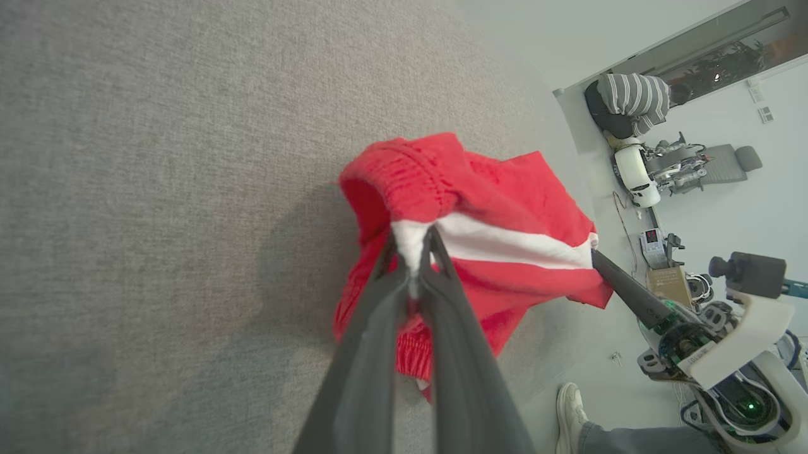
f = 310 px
foreground pick, the garment seen at (635,93) vs the shoe seen at (570,404):
shoe
